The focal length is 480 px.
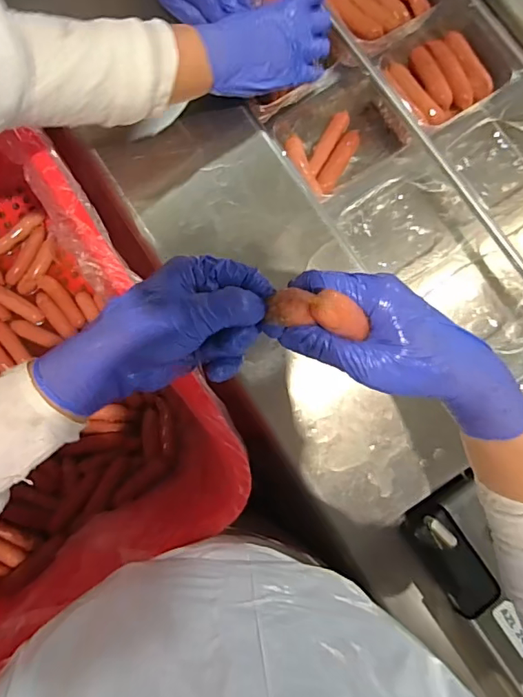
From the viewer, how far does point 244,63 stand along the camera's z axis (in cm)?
41.7

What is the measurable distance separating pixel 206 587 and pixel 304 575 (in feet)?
0.218

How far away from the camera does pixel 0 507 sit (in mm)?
307

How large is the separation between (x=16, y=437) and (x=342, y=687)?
0.208 metres

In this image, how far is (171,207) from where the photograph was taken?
46.4cm

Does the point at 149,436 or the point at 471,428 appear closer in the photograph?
the point at 471,428

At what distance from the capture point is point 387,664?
26.3 cm

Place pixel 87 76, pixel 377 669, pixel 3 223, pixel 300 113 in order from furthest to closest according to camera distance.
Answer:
pixel 3 223 > pixel 300 113 > pixel 87 76 > pixel 377 669

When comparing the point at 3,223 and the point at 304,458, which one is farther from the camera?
the point at 3,223

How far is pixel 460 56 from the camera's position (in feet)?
1.891

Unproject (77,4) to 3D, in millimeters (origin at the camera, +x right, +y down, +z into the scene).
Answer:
(-233, -436, 540)

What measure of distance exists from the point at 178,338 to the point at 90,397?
0.069 metres

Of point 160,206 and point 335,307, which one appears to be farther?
point 160,206

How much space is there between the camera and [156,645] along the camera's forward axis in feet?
0.765

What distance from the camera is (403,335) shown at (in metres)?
0.306

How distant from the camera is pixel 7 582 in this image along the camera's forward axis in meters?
0.541

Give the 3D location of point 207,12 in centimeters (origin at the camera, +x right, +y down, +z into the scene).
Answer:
(-5.7, -34.3, 45.6)

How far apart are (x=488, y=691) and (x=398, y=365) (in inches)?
14.23

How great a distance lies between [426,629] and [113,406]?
418mm

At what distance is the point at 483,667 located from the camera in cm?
49.4

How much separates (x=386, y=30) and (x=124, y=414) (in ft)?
1.902

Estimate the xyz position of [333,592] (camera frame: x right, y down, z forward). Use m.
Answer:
(0.037, 0.140, 0.306)

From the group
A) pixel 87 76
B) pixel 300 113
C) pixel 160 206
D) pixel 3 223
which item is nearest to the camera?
pixel 87 76
